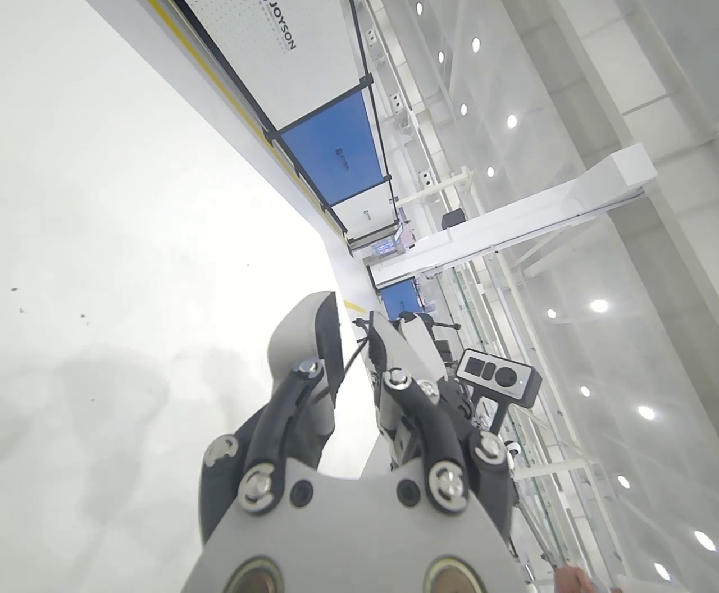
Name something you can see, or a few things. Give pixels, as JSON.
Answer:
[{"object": "zip tie", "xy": [349, 363]}]

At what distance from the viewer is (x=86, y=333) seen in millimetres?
151

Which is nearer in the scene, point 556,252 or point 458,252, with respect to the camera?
point 458,252

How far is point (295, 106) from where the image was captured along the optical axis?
1579 mm

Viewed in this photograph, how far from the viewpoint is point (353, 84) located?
1519 mm

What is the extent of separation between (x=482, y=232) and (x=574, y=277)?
1.45 m

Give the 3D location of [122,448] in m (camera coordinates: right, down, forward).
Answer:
(-0.137, 0.084, 0.151)

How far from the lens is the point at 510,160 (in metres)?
3.19

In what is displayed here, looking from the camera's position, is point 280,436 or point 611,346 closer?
point 280,436

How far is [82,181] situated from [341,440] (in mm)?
471

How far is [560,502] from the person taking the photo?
388.3 centimetres

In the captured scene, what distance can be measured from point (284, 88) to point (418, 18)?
13.102 feet

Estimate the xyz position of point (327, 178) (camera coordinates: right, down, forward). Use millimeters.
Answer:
(-198, -1091, 2220)

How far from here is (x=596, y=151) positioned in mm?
2142

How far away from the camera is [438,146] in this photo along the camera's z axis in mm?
4303

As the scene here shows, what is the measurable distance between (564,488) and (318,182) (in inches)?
221.13

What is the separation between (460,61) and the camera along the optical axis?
10.659ft

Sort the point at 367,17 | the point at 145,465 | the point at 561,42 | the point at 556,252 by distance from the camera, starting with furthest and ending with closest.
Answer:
the point at 367,17, the point at 556,252, the point at 561,42, the point at 145,465
